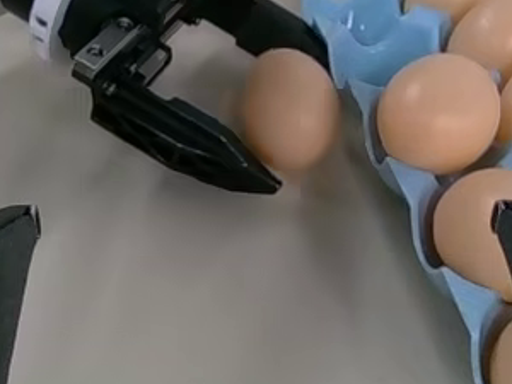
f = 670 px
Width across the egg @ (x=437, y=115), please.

Roughly 0.041 m

